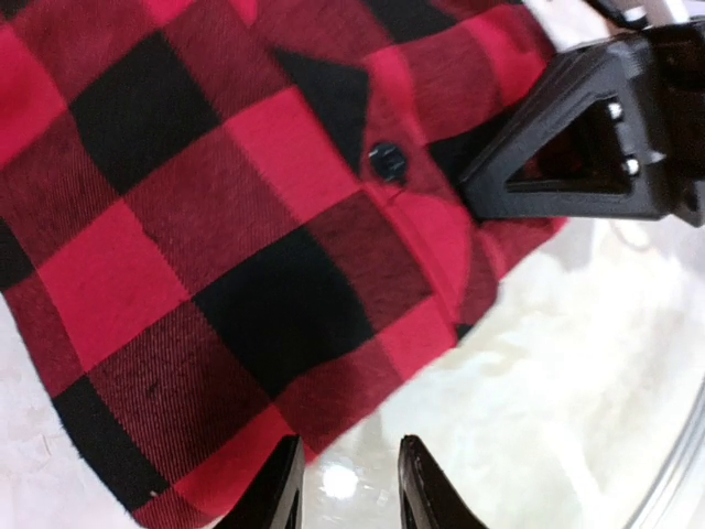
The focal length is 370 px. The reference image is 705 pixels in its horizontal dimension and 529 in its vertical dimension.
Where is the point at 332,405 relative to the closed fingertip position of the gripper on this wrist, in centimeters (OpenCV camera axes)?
(-0.6, -0.5, 2.4)

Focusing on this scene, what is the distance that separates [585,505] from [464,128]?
8.86 inches

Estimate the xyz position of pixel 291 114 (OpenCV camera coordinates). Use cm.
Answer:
(-1.9, -4.7, 11.5)

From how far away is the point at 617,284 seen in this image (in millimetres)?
186

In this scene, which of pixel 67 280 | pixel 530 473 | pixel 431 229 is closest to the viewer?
pixel 67 280

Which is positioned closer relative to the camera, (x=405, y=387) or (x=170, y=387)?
(x=170, y=387)

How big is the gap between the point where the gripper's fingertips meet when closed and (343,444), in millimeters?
40

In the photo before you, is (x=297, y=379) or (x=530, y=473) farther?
(x=530, y=473)

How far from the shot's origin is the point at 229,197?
10.7 cm

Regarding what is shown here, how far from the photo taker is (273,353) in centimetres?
10.9

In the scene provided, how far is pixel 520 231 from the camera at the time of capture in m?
0.142

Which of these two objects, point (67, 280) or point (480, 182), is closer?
point (67, 280)

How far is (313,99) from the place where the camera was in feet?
0.384

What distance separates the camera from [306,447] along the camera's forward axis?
0.375 feet

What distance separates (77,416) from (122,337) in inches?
1.30

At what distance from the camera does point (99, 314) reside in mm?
94

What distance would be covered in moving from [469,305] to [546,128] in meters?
0.068

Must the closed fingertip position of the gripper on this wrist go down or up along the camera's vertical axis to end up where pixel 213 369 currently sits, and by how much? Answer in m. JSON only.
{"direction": "up", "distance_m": 0.020}

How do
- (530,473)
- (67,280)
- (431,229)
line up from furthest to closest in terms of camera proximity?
(530,473), (431,229), (67,280)

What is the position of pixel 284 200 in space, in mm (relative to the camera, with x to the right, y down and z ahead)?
(-20, -18, 111)

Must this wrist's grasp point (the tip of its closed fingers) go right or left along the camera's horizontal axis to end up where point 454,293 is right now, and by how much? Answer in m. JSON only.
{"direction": "right", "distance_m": 0.036}

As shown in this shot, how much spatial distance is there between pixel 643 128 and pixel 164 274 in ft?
0.523

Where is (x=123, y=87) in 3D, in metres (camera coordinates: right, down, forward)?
(-0.074, -0.056, 0.098)

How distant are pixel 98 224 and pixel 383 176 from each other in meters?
0.092

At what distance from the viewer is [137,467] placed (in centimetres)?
9.2

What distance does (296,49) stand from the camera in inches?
4.57
